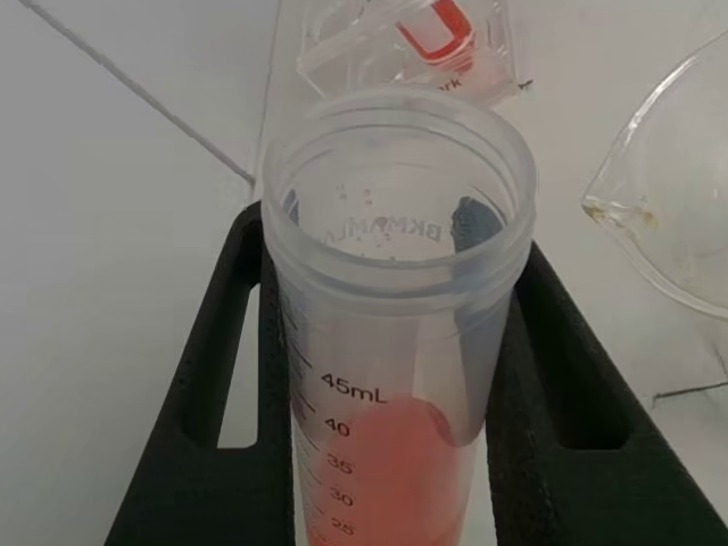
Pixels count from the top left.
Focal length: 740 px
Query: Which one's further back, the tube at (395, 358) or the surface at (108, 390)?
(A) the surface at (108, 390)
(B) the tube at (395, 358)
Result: (A) the surface at (108, 390)
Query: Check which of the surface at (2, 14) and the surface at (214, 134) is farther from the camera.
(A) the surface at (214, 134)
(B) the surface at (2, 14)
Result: (A) the surface at (214, 134)
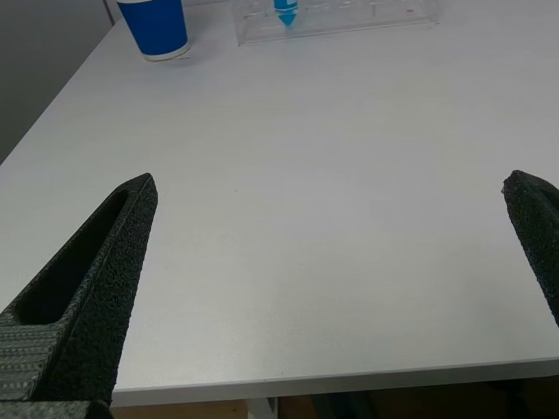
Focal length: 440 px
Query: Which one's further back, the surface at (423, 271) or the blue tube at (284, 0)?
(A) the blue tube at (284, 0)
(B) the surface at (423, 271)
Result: (A) the blue tube at (284, 0)
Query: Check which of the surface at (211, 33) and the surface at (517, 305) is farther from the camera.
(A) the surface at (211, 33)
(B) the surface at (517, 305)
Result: (A) the surface at (211, 33)
